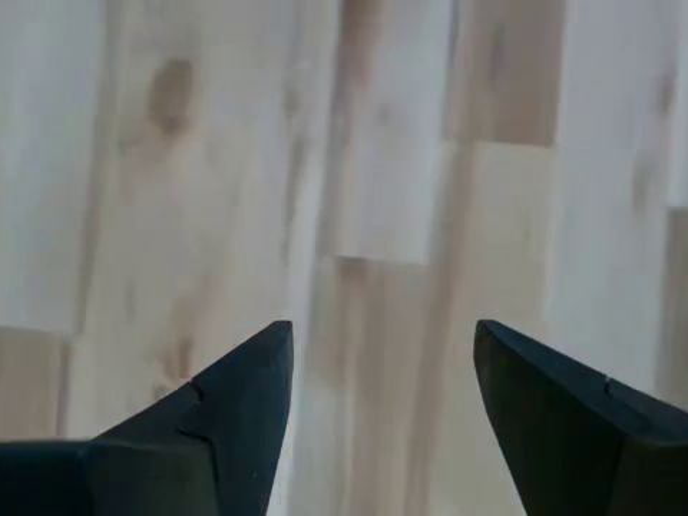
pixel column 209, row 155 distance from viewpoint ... 18.7 cm
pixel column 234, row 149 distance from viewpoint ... 18.6 cm
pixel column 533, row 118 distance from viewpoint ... 17.9 cm
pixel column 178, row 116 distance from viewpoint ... 18.9 cm
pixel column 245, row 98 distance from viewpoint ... 18.7 cm
